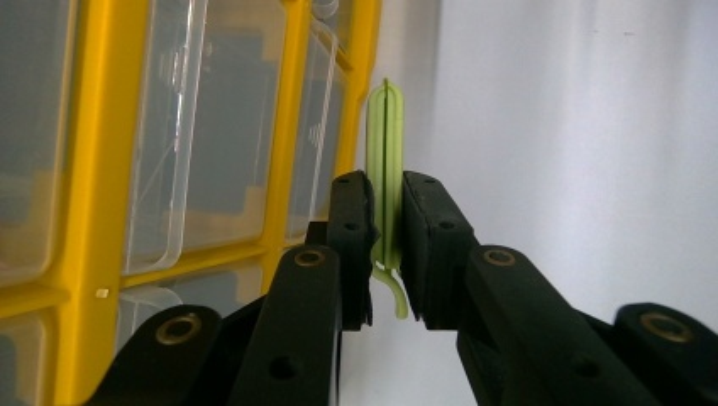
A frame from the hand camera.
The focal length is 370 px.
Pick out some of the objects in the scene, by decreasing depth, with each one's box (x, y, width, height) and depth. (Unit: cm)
- clear plastic bin: [286, 24, 59, 218]; 21.1 cm
- clear plastic bin: [115, 262, 147, 88]; 15.9 cm

